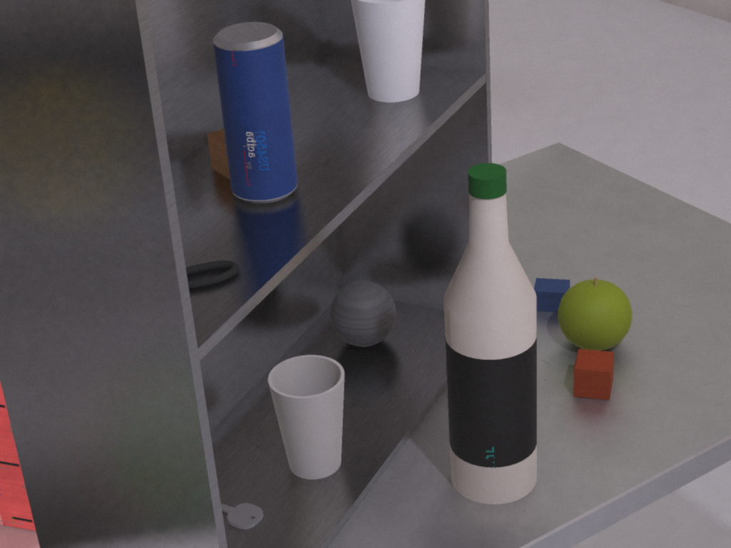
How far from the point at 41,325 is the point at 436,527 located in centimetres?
40.0

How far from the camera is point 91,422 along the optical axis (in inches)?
38.39

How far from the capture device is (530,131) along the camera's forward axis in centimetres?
412.8

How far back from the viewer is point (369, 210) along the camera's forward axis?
143.1 centimetres

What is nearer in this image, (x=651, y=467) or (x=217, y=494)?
(x=217, y=494)

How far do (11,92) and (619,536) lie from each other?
191.8cm

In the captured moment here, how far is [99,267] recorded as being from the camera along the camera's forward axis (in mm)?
895

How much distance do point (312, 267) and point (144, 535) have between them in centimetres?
46.9

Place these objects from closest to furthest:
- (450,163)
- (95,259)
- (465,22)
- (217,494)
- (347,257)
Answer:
1. (95,259)
2. (217,494)
3. (465,22)
4. (450,163)
5. (347,257)

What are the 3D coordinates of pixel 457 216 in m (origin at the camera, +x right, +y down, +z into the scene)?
(0.093, -0.058, 1.385)

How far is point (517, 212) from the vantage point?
1.651 m

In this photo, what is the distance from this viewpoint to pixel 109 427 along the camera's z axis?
96.8 cm

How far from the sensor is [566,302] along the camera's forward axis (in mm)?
1363

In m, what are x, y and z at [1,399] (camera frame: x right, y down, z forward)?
(-0.299, 0.103, 1.125)

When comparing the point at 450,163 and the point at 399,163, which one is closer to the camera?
the point at 399,163

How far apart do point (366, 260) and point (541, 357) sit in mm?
219

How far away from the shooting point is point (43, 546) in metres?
1.075

